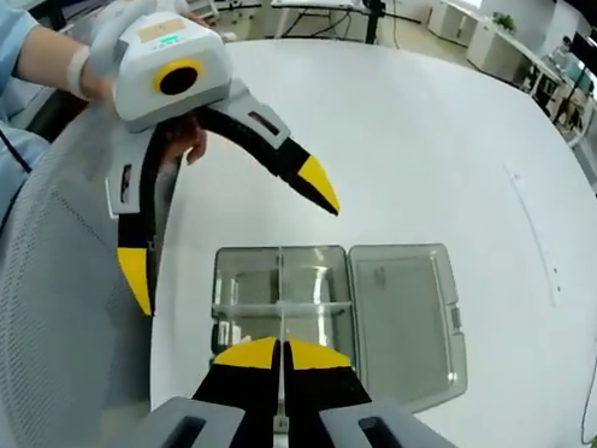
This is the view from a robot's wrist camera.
depth to the point at x=482, y=134:
16.1 inches
the point at x=69, y=271 depth estimate:
7.1 inches
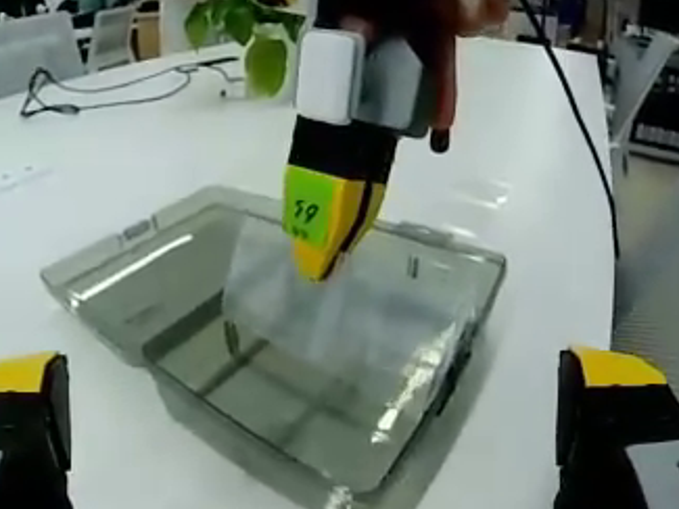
depth to the point at x=157, y=167:
17.9 inches
the point at x=425, y=468 depth estimate:
7.2 inches
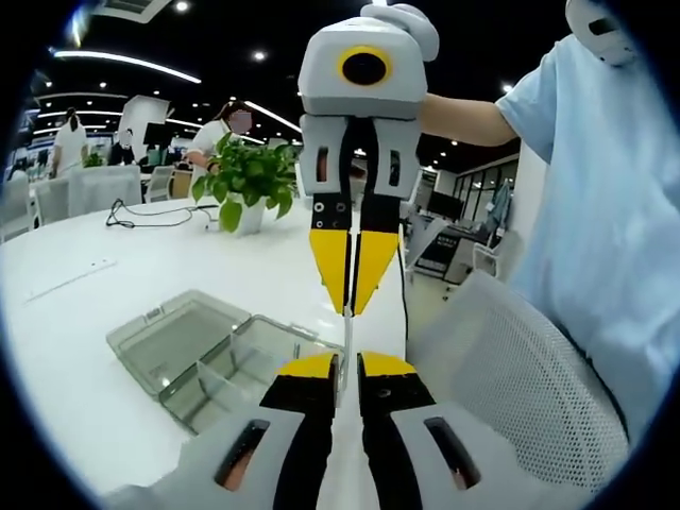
depth to the point at x=385, y=248:
4.6 inches
the point at x=469, y=369 depth estimate:
8.2 inches
